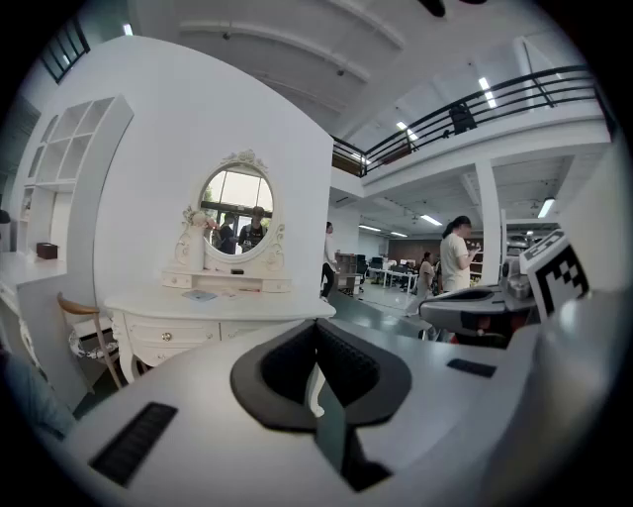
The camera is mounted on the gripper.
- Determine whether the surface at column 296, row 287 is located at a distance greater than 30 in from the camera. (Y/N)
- Y
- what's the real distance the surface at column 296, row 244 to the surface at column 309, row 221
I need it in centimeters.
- about 19.2 cm
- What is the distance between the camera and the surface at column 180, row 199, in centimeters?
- about 63.8 cm
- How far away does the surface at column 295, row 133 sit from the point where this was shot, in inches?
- about 37.7 in
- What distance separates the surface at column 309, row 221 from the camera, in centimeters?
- about 104.9 cm
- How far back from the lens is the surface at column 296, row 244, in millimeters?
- about 1000 mm
